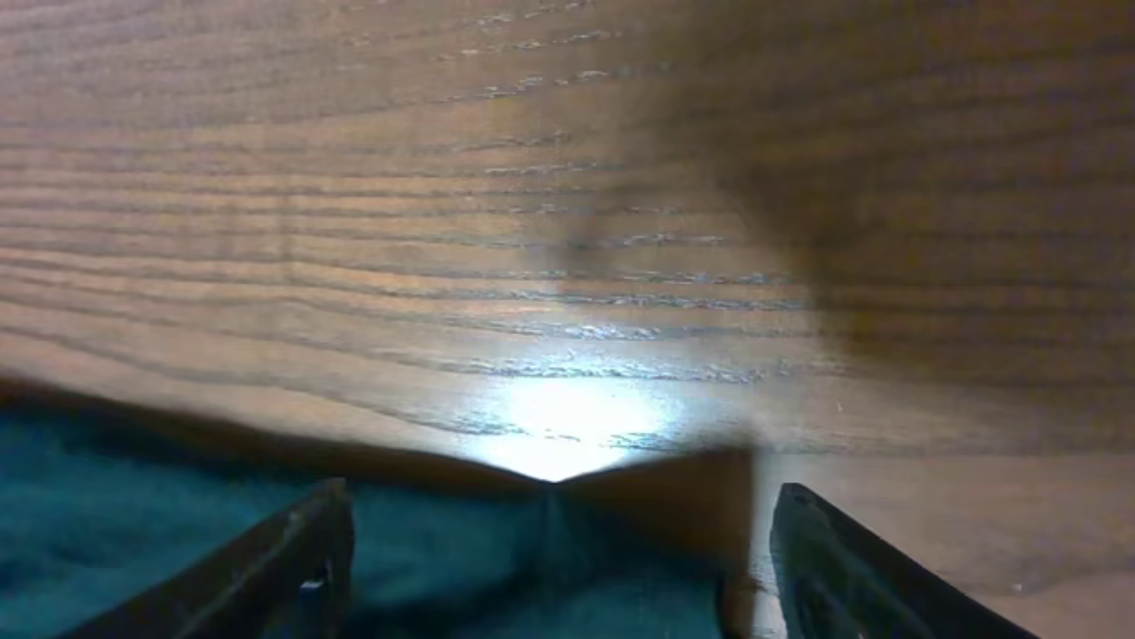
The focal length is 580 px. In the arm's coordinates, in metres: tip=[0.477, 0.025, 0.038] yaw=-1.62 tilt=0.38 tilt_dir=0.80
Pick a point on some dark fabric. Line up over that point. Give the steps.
Dark fabric: pixel (518, 568)
Where the gripper would land: (620, 426)
Gap right in the picture ≈ -0.025 m
Gap up in the picture ≈ -0.041 m
Picture right, in the arm's axes = (cos(yaw), sin(yaw)) = (cos(-1.62), sin(-1.62)) = (-0.049, -0.999)
Picture up, in the arm's axes = (-sin(yaw), cos(yaw)) = (0.999, -0.049)
Move = gap right · picture right + gap up · picture up = -0.025 · (-0.049, -0.999) + (-0.041) · (0.999, -0.049) = (-0.040, 0.027) m
New position = tip + move = (0.477, 0.025) + (-0.040, 0.027) = (0.437, 0.052) m
Distance to move = √((-0.040)² + 0.027²) = 0.048 m
Lined up before moving (within 0.02 m)? 0.048 ≥ 0.02, so no
